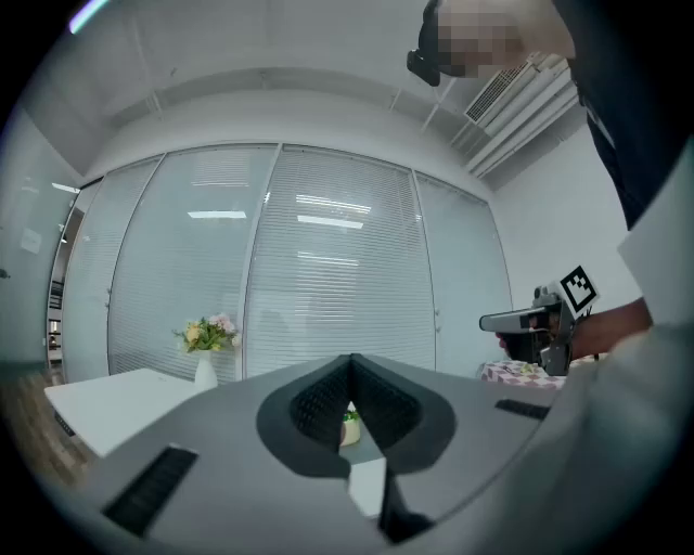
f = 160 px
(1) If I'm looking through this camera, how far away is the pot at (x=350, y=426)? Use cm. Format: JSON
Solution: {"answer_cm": 32.2}
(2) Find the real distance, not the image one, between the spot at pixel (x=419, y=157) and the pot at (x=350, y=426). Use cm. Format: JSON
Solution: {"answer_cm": 178.1}
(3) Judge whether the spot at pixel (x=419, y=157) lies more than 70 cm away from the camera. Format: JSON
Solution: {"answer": true}
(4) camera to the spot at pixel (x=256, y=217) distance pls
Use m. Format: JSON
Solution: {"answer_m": 0.748}
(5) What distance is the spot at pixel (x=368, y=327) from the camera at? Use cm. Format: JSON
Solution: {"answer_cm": 77.1}
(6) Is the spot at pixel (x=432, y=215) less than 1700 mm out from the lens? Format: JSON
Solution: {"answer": true}
